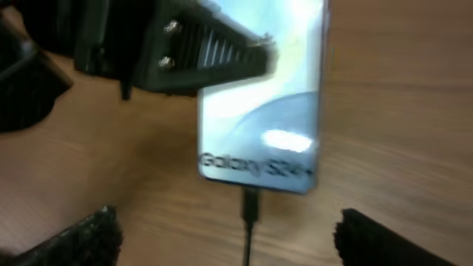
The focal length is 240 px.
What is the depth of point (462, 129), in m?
0.303
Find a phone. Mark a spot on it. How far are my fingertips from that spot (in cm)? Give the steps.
Where the fingertips would meet: pixel (233, 219), depth ≈ 9.5 cm
Phone: pixel (259, 111), depth ≈ 13.5 cm
Forward = object depth − fingertip depth = 13.5 − 9.5 = 4.0 cm
Right of the fingertips ≈ 1.4 cm
Down from the fingertips ≈ -4.6 cm
Distance = √(forward² + right² + down²) = √(4.0² + 1.4² + (-4.6)²) = 6.3 cm
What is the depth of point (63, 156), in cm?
47.3
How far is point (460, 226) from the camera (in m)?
0.264
